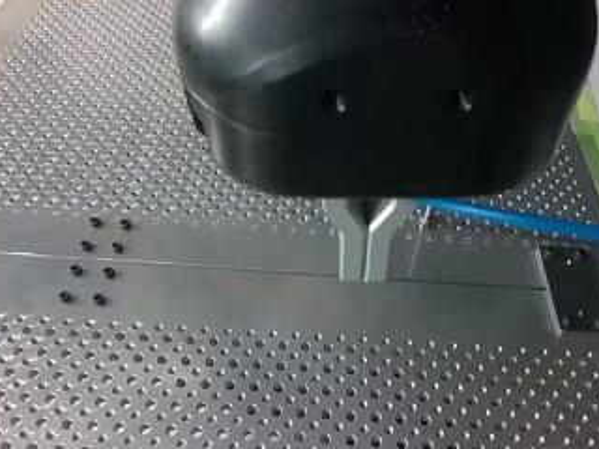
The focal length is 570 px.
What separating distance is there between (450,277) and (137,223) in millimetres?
316

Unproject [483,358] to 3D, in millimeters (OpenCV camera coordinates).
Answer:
(161, 117, 489)

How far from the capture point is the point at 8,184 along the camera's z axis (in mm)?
615

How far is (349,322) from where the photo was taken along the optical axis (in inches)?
20.07

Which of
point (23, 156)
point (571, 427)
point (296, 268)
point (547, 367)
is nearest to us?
point (571, 427)

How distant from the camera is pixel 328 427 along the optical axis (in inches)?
17.52

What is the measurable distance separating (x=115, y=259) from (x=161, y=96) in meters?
0.257

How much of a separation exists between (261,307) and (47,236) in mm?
226

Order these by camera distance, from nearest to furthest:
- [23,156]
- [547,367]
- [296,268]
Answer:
[547,367], [296,268], [23,156]

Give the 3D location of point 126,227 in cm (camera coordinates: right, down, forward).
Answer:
(-17.3, 0.3, 57.7)

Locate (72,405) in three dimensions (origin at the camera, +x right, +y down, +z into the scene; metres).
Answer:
(-0.180, 0.143, 0.454)

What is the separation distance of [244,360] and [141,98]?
1.278ft

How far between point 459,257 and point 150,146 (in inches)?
14.34

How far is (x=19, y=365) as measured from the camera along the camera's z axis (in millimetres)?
477

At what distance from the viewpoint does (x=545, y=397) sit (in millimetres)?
464

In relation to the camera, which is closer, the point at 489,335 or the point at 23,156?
the point at 489,335

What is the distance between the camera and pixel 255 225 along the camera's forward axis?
585 millimetres

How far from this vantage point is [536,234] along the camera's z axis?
584 mm

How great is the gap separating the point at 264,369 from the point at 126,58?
1.620ft

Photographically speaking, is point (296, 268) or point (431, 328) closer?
point (431, 328)

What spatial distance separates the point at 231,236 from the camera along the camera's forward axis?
0.573 meters

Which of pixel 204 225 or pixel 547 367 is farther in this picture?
pixel 204 225

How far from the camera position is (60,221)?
1.909ft
